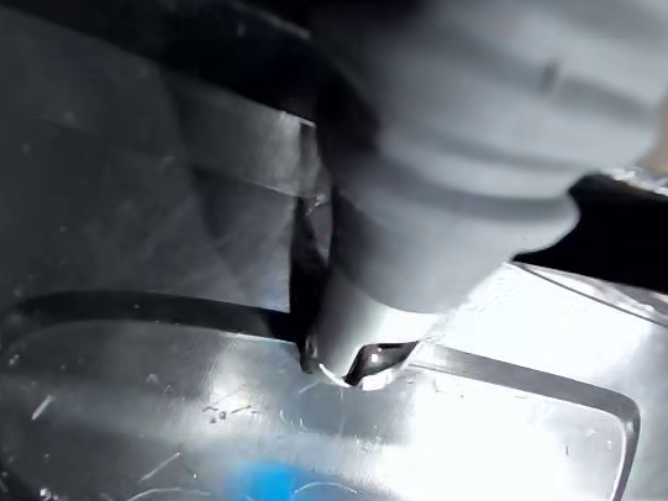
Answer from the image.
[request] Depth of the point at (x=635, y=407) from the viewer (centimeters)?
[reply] I'd estimate 12.0 cm.
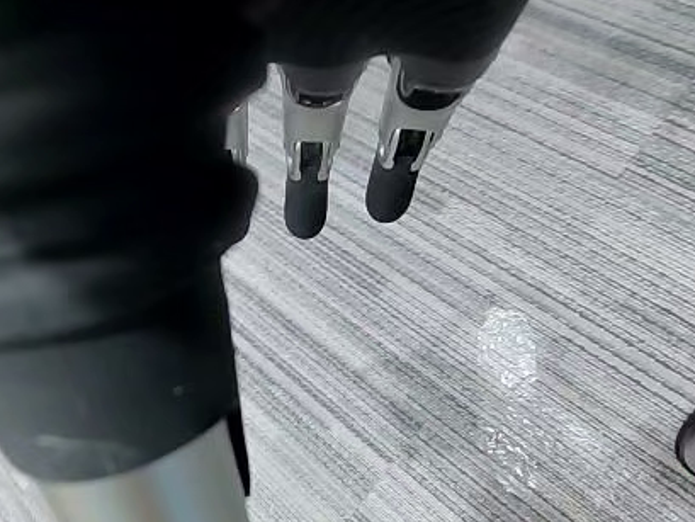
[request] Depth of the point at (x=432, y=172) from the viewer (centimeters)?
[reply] I'd estimate 63.2 cm.
